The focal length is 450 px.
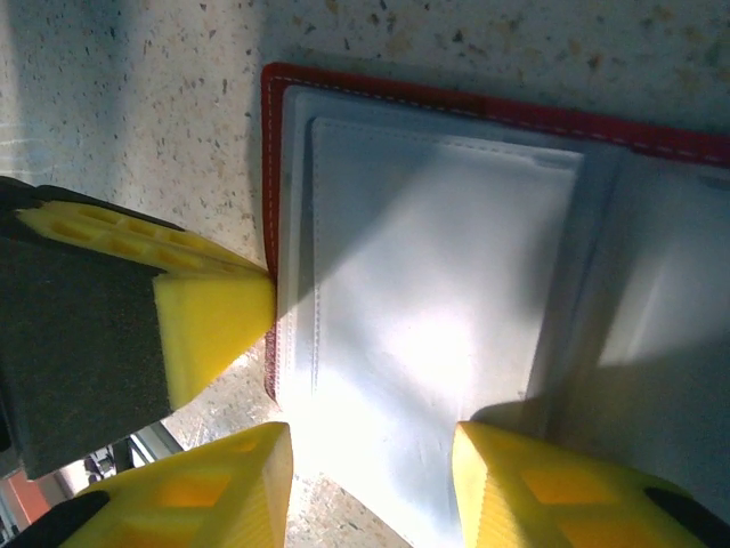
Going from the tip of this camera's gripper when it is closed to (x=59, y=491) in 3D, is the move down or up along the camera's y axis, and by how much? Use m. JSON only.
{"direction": "down", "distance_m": 0.242}

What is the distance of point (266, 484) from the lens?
71 millimetres

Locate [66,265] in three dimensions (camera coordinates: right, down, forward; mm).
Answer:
(-60, -3, 88)

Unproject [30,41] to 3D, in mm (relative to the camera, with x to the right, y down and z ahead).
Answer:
(-169, -119, 222)

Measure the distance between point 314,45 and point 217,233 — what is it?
0.075 m

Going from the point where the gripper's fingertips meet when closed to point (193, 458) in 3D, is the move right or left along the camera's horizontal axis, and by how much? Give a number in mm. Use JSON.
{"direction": "left", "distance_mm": 30}

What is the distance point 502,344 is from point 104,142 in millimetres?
195

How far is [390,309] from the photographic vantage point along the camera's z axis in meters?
0.098

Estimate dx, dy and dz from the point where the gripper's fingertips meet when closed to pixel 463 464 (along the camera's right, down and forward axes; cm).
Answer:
(1.7, 0.1, -0.8)

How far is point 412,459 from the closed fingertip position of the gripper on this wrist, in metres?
0.020

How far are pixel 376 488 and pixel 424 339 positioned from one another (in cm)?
5.2

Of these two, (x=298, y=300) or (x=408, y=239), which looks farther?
(x=298, y=300)

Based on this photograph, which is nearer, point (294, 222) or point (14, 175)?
point (294, 222)

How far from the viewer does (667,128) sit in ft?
0.206

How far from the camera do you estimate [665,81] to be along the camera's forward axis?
0.062 meters

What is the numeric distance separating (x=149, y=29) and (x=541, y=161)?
0.460 feet

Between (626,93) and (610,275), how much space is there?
0.093ft

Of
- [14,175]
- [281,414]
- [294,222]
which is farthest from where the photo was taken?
[14,175]

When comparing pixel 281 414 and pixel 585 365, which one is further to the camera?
pixel 281 414

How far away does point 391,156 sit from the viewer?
3.44 inches

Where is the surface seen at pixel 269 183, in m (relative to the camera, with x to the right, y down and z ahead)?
(-0.026, -0.026, 0.120)

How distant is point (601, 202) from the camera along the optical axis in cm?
6.9

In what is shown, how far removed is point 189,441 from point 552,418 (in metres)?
0.200

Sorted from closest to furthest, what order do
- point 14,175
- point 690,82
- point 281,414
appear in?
point 690,82 < point 281,414 < point 14,175

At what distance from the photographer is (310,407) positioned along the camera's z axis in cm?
13.1

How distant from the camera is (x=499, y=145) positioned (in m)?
0.074

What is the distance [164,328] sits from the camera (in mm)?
100
